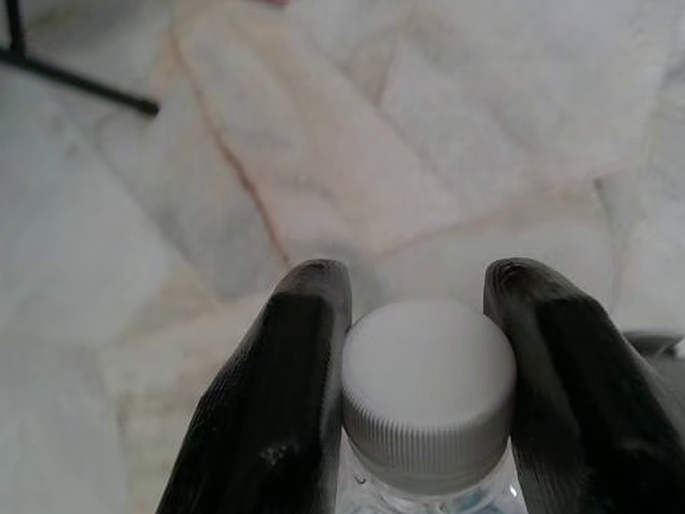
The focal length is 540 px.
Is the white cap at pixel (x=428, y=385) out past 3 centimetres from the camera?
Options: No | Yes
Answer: Yes
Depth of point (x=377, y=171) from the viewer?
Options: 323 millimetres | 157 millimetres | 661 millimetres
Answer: 661 millimetres
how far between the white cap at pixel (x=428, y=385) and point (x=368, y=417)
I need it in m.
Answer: 0.010 metres
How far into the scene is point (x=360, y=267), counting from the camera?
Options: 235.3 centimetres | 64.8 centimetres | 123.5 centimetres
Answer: 64.8 centimetres
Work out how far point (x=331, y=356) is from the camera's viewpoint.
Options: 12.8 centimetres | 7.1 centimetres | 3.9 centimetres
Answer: 7.1 centimetres
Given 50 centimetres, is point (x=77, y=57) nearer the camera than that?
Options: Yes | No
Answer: No
